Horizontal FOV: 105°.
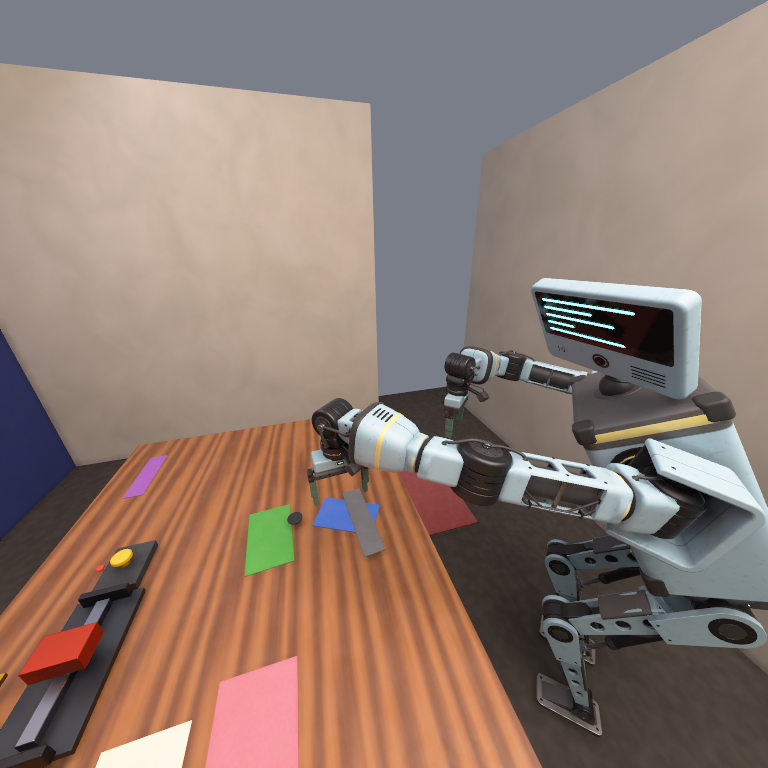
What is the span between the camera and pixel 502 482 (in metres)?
0.502

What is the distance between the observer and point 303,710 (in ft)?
1.676

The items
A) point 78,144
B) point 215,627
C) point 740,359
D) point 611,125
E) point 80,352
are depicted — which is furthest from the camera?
point 80,352

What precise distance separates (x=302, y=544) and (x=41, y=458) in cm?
247.6

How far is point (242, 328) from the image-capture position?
7.404 ft

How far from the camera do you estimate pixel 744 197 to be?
1024 millimetres

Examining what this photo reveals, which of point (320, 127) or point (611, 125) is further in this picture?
point (320, 127)

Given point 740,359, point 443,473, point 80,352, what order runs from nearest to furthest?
1. point 443,473
2. point 740,359
3. point 80,352

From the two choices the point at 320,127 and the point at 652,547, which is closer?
the point at 652,547

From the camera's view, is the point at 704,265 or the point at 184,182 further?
the point at 184,182

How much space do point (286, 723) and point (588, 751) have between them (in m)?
1.138

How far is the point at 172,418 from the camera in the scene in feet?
7.786

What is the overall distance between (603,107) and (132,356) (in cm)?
318.4

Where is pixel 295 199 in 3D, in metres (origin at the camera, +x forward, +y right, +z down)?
(2.031, -0.612, -1.276)

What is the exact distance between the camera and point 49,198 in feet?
5.595

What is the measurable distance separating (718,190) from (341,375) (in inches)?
91.52

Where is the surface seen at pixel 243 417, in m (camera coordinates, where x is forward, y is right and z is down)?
(2.532, -1.211, 0.289)

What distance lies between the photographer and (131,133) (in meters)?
1.694

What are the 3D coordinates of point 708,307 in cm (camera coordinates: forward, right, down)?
(115.0, 127.1, -30.0)

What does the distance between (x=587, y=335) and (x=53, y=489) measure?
3262mm

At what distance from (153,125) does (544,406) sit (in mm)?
2973

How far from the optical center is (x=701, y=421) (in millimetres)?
532

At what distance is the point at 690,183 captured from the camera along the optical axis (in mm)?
1155
